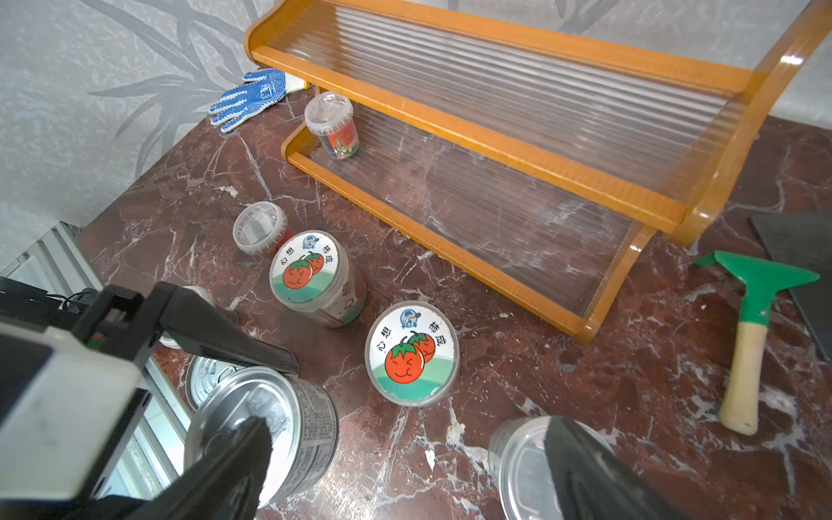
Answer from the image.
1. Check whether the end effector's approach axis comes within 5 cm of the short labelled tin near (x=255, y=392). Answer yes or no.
No
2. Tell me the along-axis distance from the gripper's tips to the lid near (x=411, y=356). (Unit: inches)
It's 5.1 in.
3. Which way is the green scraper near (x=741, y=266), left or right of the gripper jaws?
Right for the green scraper near (x=741, y=266).
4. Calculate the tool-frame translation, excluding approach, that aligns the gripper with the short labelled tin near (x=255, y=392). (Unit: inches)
It's 3.8 in to the left and 2.6 in down.
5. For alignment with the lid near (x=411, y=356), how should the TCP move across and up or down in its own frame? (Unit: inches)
The sideways and vertical offset from the gripper's axis to the lid near (x=411, y=356) is 0.1 in to the right and 3.7 in down.
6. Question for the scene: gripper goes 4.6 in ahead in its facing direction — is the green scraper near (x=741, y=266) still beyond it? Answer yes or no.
Yes
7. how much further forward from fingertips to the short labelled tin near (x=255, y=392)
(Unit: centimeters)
6.9 cm.
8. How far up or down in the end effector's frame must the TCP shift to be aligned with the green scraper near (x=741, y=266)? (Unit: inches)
The TCP, moving up or down in gripper coordinates to center on the green scraper near (x=741, y=266), needs to go 1.5 in down.
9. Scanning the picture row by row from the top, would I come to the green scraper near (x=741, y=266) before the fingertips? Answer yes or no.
Yes.
